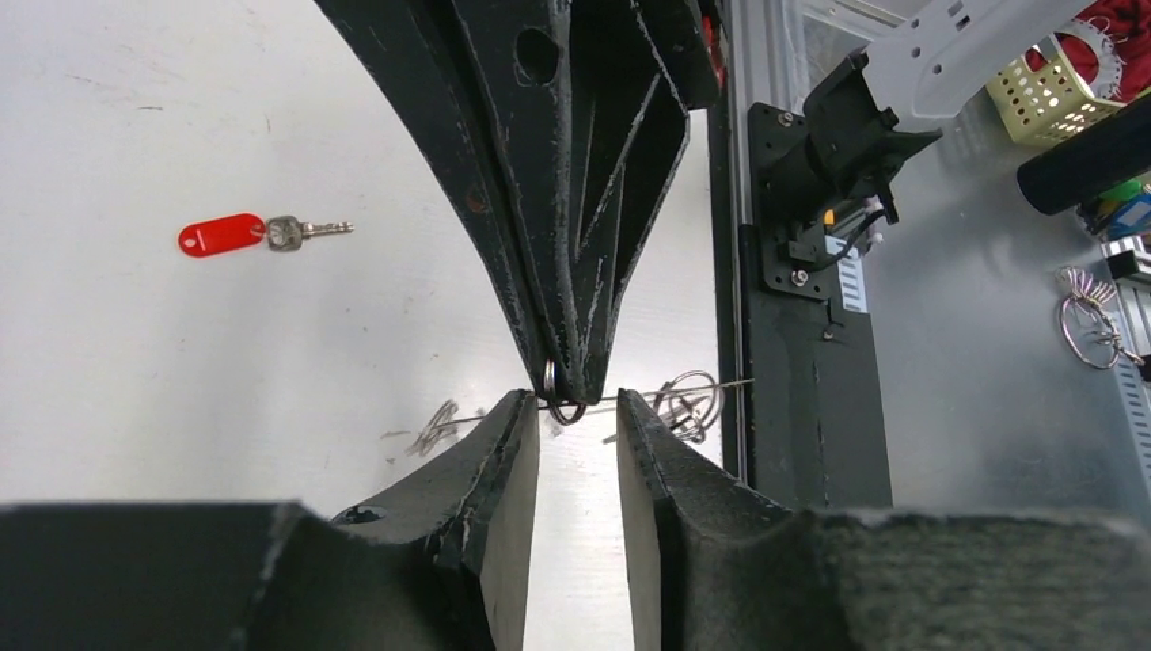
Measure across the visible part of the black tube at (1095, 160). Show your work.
Actual size: about 6.6 cm
Edge pixels: (1080, 133), (1111, 187)
Size in pixels = sqrt((1111 - 1080)^2 + (187 - 133)^2) = 62 px
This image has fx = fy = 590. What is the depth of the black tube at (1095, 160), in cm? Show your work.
Depth = focal length * actual size / size in pixels = 590 * 6.6 / 62 = 62.8 cm
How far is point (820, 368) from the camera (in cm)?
48.9
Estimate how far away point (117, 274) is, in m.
0.343
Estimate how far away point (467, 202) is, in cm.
12.6
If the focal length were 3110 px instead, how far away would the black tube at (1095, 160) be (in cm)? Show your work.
Depth = focal length * actual size / size in pixels = 3110 * 6.6 / 62 = 331.1 cm
